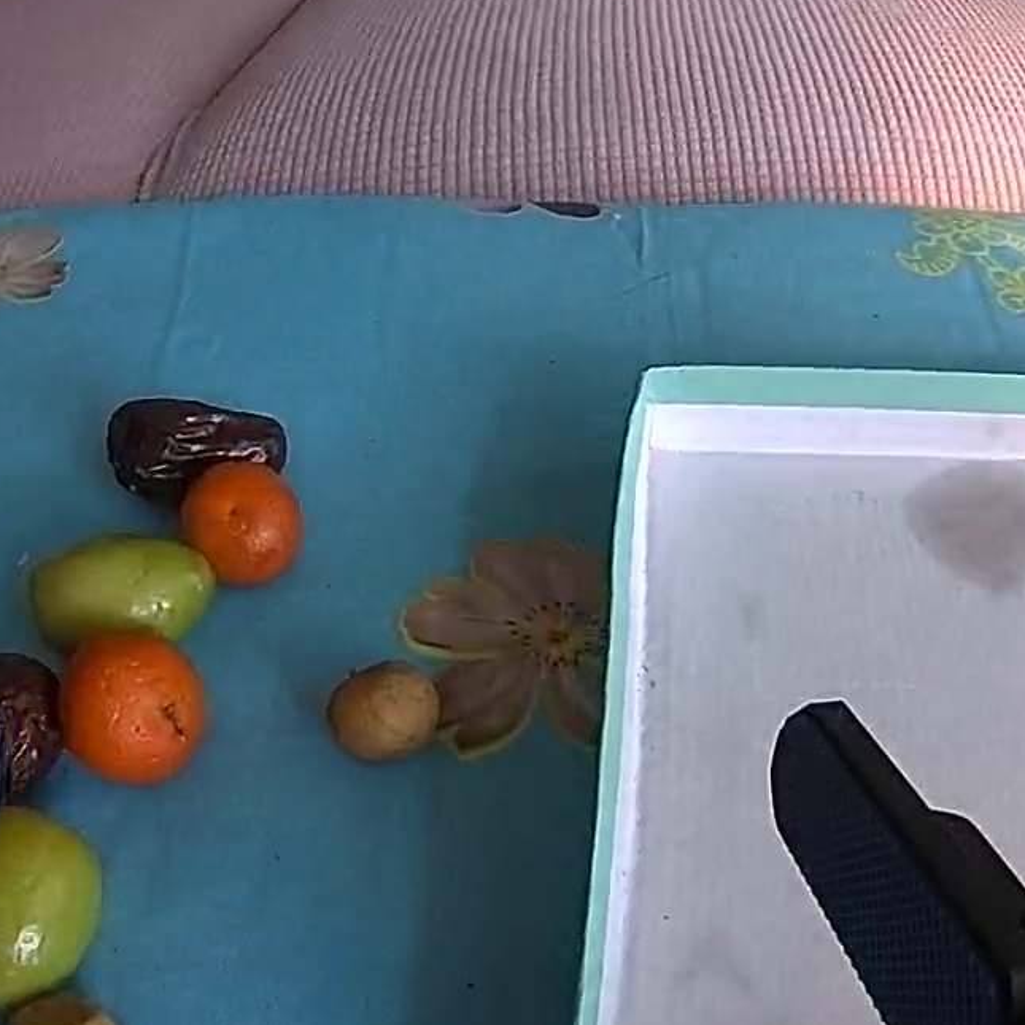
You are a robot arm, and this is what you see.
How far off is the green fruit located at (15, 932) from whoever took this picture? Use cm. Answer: From where the picture was taken, the green fruit located at (15, 932) is about 18.6 cm away.
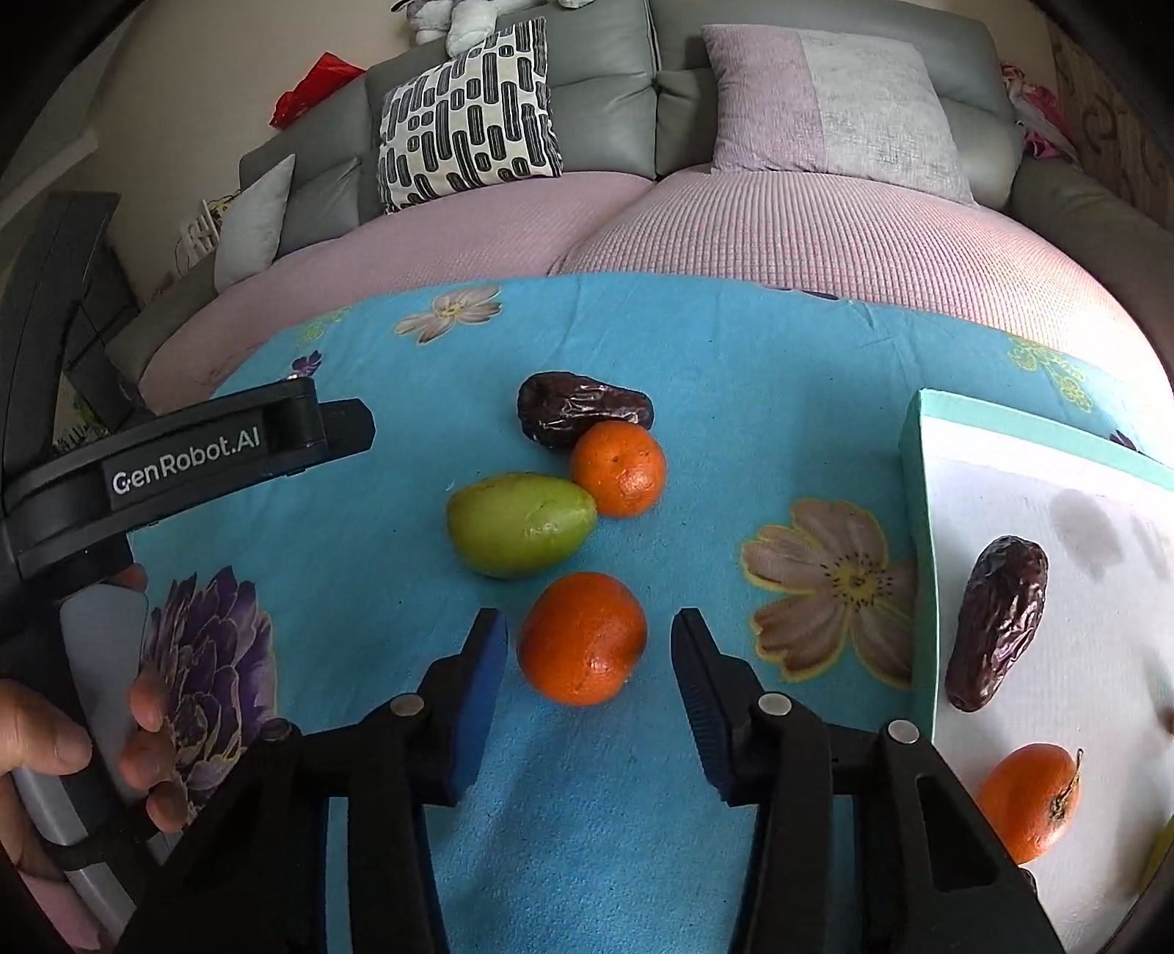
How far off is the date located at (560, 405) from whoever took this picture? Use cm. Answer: From where the picture was taken, the date located at (560, 405) is about 17.3 cm away.
